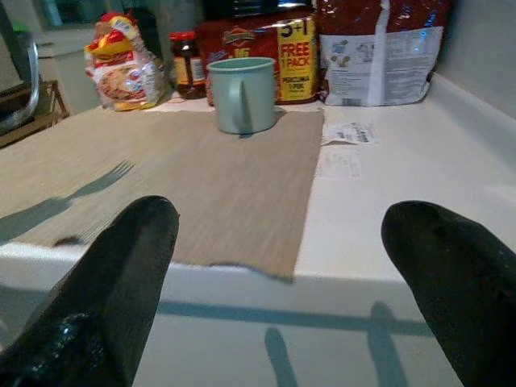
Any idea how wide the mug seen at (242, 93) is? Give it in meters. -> 0.077
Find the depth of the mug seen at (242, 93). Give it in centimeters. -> 37.9
